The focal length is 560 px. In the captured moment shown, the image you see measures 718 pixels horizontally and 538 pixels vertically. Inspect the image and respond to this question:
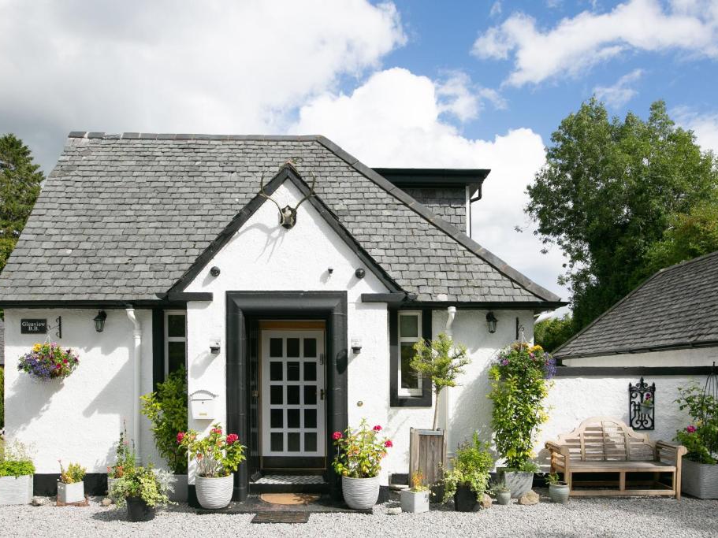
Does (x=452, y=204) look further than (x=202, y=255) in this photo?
Yes

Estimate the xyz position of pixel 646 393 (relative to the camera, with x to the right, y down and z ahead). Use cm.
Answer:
(491, 212, 940)

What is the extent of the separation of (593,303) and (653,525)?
92.2 ft

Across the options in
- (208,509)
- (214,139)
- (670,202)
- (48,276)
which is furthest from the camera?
(670,202)

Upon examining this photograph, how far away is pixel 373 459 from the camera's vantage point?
8255mm

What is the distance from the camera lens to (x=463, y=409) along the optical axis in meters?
9.35

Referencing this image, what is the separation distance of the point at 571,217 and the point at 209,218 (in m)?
29.8

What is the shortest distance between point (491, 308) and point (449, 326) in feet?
2.61

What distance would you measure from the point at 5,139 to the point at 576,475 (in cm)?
4410

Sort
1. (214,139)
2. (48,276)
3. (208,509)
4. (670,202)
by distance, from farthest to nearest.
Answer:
(670,202) > (214,139) > (48,276) > (208,509)

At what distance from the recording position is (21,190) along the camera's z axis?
1595 inches

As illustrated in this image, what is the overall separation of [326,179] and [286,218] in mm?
2991

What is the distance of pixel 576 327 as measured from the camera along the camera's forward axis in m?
35.6

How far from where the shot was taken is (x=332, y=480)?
28.0ft

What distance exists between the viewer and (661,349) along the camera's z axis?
38.1 feet

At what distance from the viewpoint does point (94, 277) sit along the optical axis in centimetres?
986

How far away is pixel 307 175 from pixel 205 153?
2.54 metres

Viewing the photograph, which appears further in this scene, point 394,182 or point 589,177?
point 589,177

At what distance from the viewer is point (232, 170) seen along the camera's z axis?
11855mm

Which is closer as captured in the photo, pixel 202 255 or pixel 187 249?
pixel 202 255

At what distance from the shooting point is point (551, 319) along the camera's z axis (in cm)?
4663

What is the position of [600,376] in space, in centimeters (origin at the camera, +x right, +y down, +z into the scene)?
(415, 186, 950)

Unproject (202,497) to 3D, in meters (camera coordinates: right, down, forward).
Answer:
(-2.28, 3.32, 8.17)
